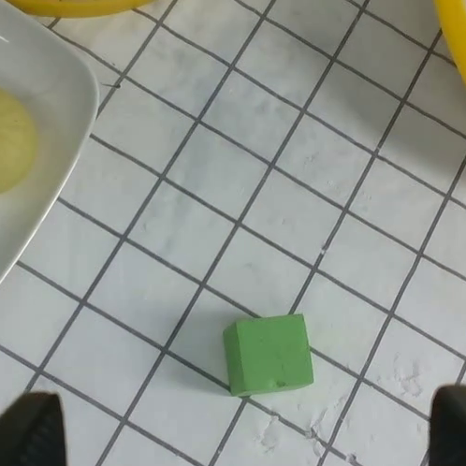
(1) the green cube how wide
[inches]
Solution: 1.6 inches
